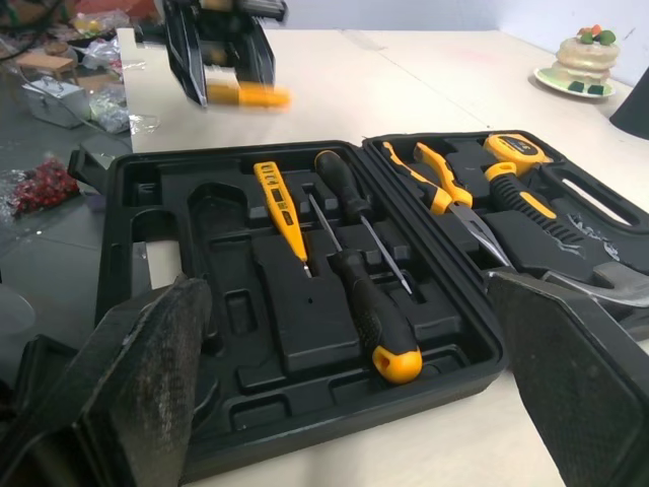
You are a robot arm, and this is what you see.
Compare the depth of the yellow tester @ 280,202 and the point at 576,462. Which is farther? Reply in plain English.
Between the yellow tester @ 280,202 and the point at 576,462, the greater distance from the camera belongs to the yellow tester @ 280,202.
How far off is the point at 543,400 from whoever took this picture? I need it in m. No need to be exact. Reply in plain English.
The camera sees the point at 543,400 at a depth of 0.08 metres.
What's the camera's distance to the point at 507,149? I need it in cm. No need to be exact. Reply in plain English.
Along the camera's viewing axis, the point at 507,149 is 35 centimetres out.
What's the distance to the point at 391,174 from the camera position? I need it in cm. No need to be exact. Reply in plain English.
Seen from the camera, the point at 391,174 lies at a depth of 31 centimetres.
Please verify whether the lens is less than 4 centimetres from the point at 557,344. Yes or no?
no
